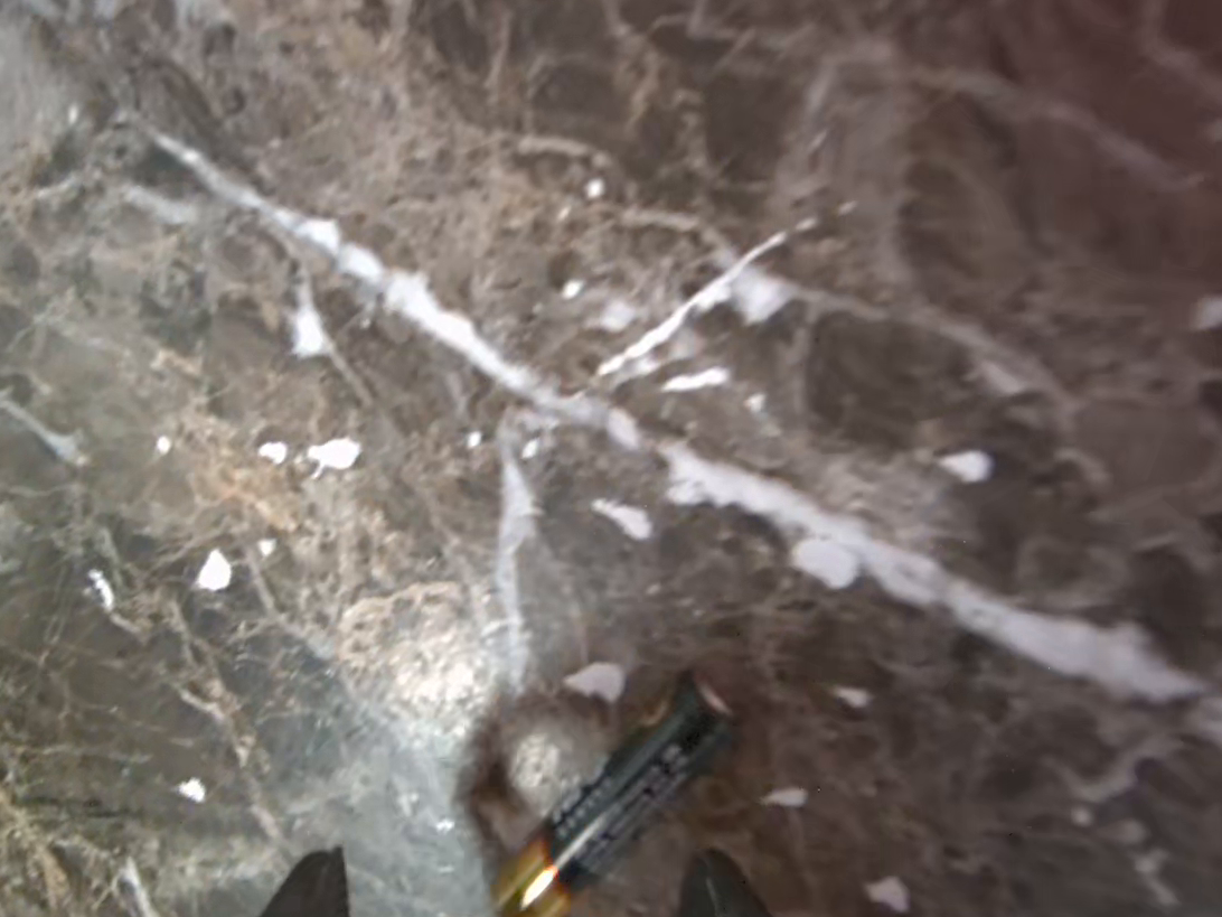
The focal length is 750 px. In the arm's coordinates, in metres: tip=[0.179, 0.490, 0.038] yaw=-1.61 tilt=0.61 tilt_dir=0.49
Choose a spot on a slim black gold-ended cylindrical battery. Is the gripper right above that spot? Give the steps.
Slim black gold-ended cylindrical battery: at (677, 741)
Where the gripper would land: (538, 837)
Gap right in the image: about 0.020 m
Gap up in the image: about 0.015 m
Image right, in the arm's axes = (cos(yaw), sin(yaw)) = (cos(-1.61), sin(-1.61)) = (-0.039, -0.999)
Image up, in the arm's axes = (-sin(yaw), cos(yaw)) = (0.999, -0.039)
Move = gap right * image right + gap up * image up = 0.020 * (-0.039, -0.999) + 0.015 * (0.999, -0.039) = (0.014, -0.021) m
Target = tip + move = (0.179, 0.490) + (0.014, -0.021) = (0.193, 0.469) m
Length of the move = sqrt(0.014^2 + (-0.021)^2) = 0.025 m
Lined up (within 0.02 m)? 0.025 >= 0.02, so no
